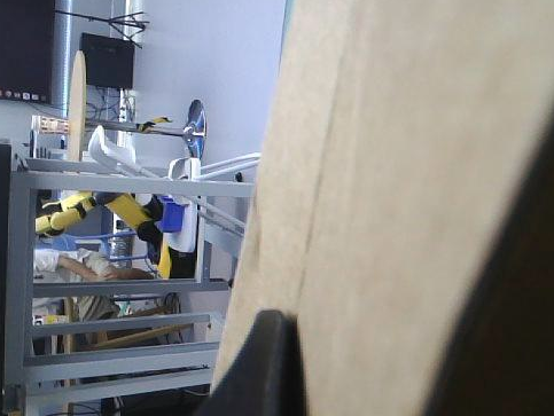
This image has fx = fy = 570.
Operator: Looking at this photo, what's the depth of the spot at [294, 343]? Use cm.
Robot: The depth is 9.9 cm.
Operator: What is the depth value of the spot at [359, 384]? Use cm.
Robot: 7.0 cm or so.
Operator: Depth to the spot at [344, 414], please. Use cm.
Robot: Its depth is about 7.2 cm.
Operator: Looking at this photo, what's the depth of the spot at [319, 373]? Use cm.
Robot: Around 8.4 cm.
